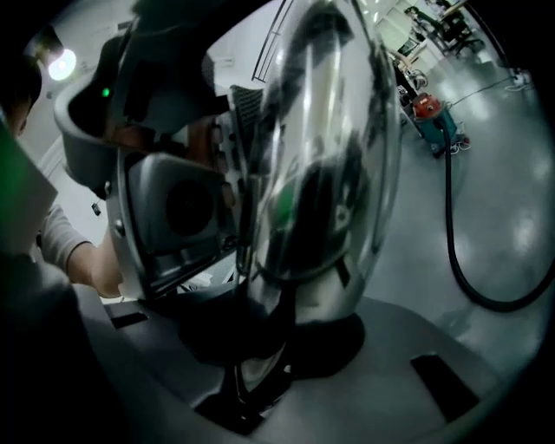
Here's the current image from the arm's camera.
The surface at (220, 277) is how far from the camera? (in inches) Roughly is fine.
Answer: approx. 68 inches
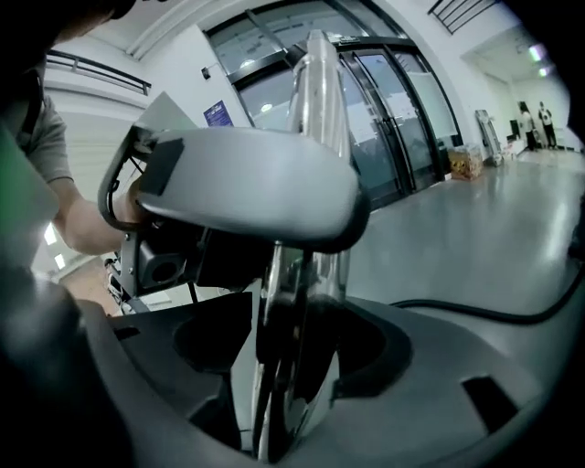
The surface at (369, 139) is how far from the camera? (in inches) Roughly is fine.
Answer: approx. 62 inches
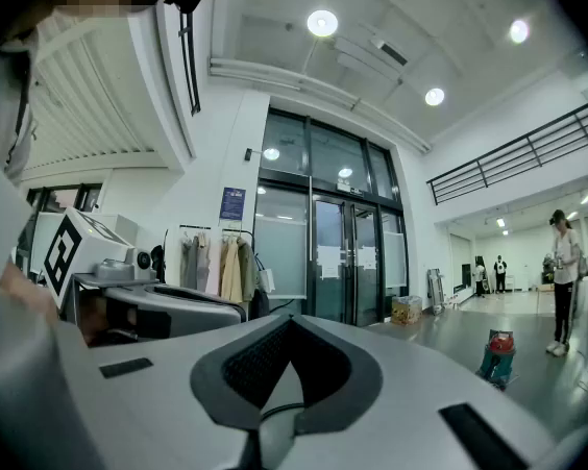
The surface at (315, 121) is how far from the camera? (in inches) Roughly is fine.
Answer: approx. 130 inches
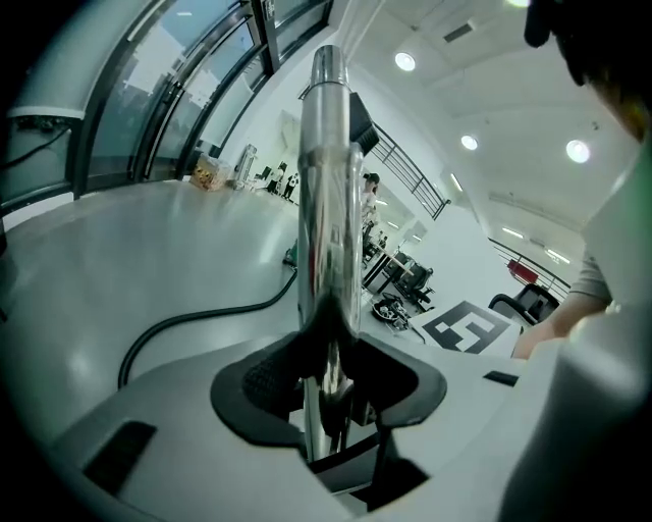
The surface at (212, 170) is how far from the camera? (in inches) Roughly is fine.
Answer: approx. 78 inches
